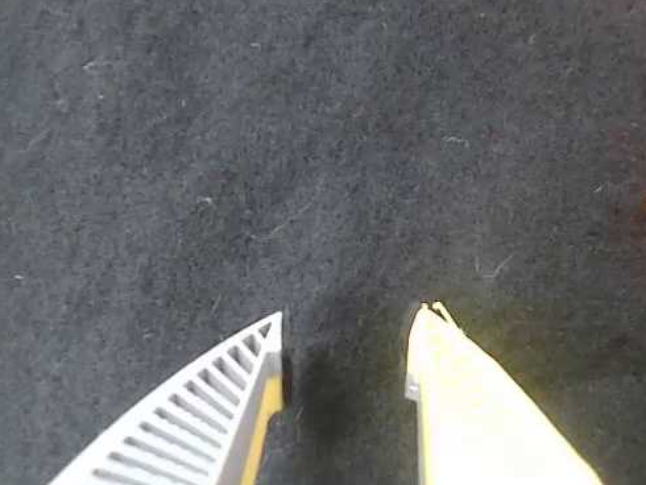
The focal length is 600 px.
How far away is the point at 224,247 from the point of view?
140 mm

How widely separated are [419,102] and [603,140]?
4.2cm

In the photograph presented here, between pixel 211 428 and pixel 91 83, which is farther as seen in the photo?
pixel 91 83

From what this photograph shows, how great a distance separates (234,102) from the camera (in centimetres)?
14.1

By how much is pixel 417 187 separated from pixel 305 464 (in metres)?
0.066

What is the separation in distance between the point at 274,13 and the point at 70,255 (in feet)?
0.244

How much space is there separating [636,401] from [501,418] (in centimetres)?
4.8

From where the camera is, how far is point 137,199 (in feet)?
0.465

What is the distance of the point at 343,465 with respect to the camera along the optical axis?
0.421 feet

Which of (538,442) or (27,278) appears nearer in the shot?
(538,442)

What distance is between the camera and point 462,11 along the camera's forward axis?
0.139 metres

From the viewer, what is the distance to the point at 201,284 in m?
0.137

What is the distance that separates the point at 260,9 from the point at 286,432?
9.8 cm

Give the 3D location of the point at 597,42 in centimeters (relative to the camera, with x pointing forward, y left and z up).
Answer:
(13.7, -6.2, 4.5)

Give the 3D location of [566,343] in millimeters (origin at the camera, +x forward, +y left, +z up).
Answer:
(127, -51, -21)

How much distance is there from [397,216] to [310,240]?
21 millimetres

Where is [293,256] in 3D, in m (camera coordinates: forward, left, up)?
(0.137, 0.007, -0.003)

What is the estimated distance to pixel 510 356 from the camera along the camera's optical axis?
127 mm

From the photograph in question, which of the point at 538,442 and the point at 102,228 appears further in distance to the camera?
the point at 102,228

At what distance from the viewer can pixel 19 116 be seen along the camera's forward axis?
145mm

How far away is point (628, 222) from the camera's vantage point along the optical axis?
134 millimetres
